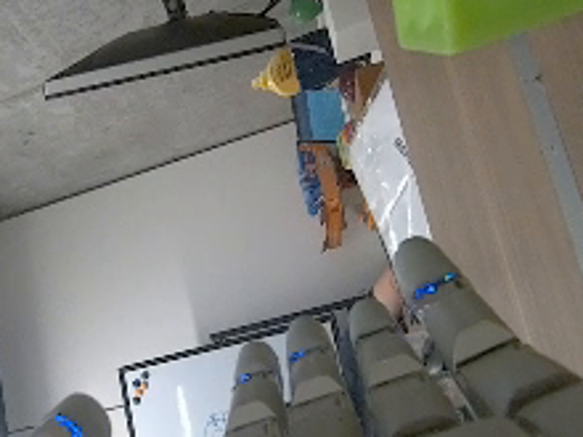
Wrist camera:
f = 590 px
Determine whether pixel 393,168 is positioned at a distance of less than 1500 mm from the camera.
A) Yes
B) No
A

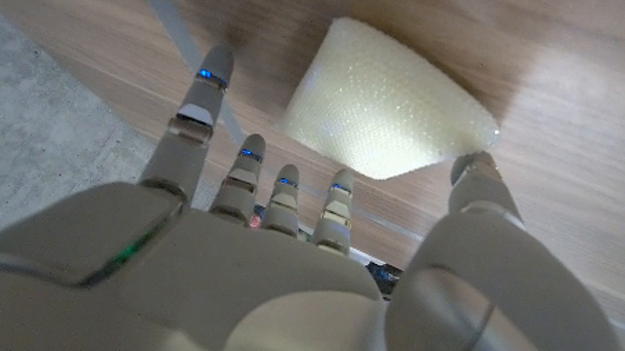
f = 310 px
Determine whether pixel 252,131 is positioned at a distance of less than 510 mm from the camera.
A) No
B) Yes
B

